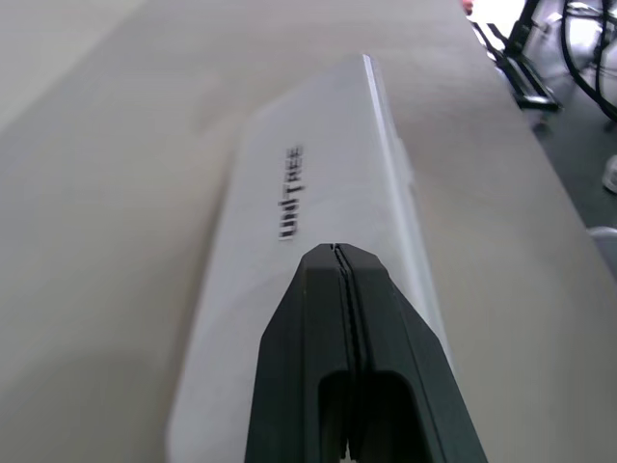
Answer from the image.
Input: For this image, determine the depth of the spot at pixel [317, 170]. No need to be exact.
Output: Along the camera's viewing axis, the spot at pixel [317, 170] is 146 mm out.
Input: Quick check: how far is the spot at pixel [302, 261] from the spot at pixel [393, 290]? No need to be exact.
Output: The direct distance between the spot at pixel [302, 261] and the spot at pixel [393, 290] works out to 20 mm.
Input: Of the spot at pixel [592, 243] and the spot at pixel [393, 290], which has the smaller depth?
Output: The spot at pixel [592, 243] and the spot at pixel [393, 290] differ in depth, and the closer of them is the spot at pixel [393, 290].
